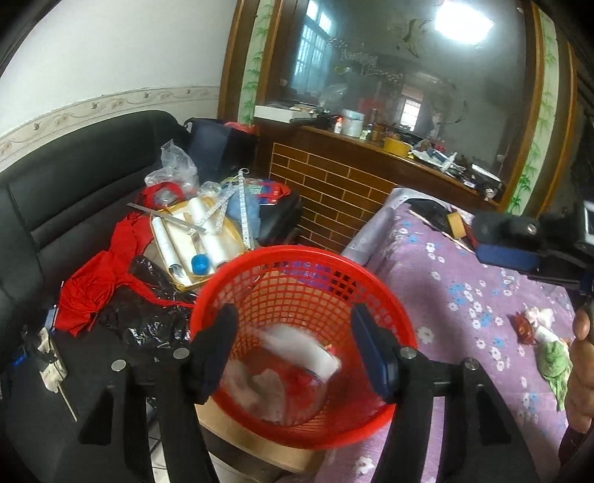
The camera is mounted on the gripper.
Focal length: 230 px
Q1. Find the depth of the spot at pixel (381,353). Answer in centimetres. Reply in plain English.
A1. From the viewpoint of this photo, the spot at pixel (381,353) is 7.8 centimetres away.

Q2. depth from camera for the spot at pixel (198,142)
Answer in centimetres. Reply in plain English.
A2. The spot at pixel (198,142) has a depth from the camera of 83.5 centimetres.

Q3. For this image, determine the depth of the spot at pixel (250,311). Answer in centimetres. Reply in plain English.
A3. Along the camera's viewing axis, the spot at pixel (250,311) is 26.1 centimetres out.

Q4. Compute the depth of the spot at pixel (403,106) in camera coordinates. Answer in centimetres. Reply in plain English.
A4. The spot at pixel (403,106) is at a depth of 80.0 centimetres.

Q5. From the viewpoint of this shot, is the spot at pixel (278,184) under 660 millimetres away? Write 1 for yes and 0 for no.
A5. 0

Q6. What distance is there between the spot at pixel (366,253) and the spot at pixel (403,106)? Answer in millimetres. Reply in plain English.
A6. The vector from the spot at pixel (366,253) to the spot at pixel (403,106) has a length of 740 millimetres.

